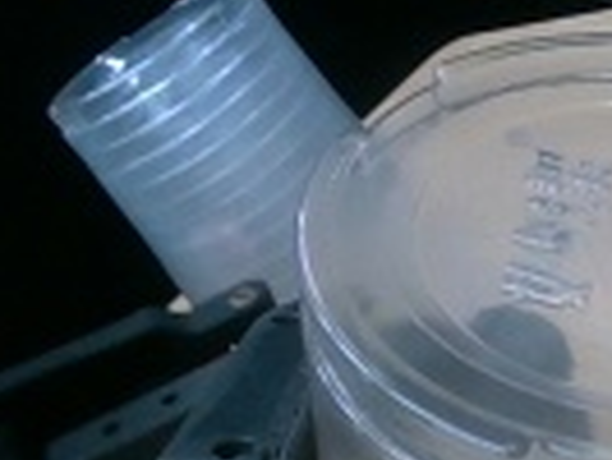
the surface at (559, 154) z distance from camera = 3.4 inches
the surface at (379, 2) z distance from camera = 56.8 inches
the surface at (71, 11) z distance from camera = 47.1 inches
the surface at (365, 384) z distance from camera = 2.8 inches
the surface at (319, 20) z distance from camera = 54.5 inches
the surface at (375, 213) z distance from camera = 3.3 inches
the surface at (209, 190) z-depth = 8.6 inches
Euclidean distance the surface at (559, 154) to the surface at (375, 213) = 0.7 inches
